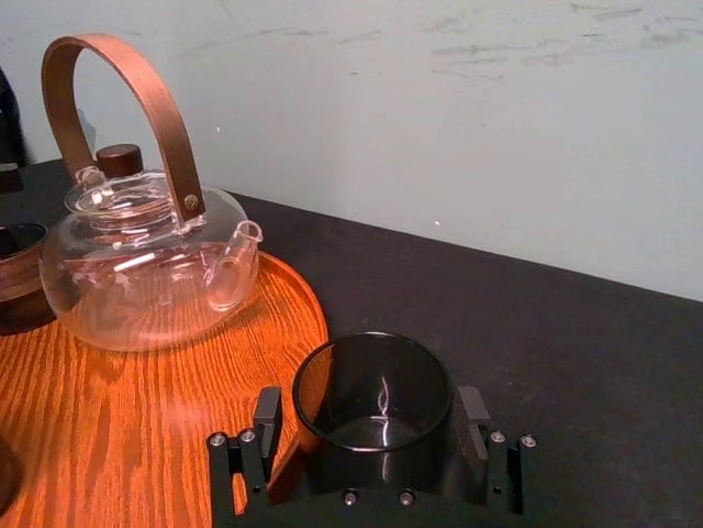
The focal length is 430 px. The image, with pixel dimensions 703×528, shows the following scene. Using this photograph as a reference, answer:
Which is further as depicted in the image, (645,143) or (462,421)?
(645,143)

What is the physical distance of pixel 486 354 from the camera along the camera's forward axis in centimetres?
26.7

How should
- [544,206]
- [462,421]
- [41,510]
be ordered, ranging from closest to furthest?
[462,421], [41,510], [544,206]

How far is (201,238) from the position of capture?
0.874 feet

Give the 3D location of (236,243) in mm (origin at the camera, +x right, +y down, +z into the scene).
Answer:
(-67, -15, 245)

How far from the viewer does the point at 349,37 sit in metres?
0.372

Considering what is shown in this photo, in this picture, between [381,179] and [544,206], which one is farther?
[381,179]

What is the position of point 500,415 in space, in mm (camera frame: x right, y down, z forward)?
(77, 76, 227)

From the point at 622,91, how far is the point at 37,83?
861 millimetres

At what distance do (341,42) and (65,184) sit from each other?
19.43 inches

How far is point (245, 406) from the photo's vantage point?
9.36 inches

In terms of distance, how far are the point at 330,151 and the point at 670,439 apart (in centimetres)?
35.3

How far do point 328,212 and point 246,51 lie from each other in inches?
7.29

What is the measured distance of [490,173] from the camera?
0.353m

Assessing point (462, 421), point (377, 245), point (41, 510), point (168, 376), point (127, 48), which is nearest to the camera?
point (462, 421)

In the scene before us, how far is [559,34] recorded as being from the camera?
0.287m

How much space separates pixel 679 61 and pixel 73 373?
1.379 feet

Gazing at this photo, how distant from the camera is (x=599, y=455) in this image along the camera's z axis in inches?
8.00

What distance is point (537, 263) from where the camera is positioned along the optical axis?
0.353 metres

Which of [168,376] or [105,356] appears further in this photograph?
[105,356]

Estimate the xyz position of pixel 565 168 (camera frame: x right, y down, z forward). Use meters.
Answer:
(0.157, -0.076, 0.320)

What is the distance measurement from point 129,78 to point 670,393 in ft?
1.089

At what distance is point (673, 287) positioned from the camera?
0.311 m
